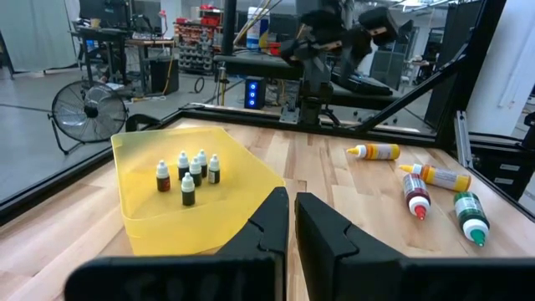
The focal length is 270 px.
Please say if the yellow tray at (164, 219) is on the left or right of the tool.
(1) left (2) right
(1) left

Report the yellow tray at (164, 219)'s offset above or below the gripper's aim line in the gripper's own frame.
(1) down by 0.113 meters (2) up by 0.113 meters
(1) down by 0.113 meters

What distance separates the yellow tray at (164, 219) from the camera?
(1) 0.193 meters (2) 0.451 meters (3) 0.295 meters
(3) 0.295 meters

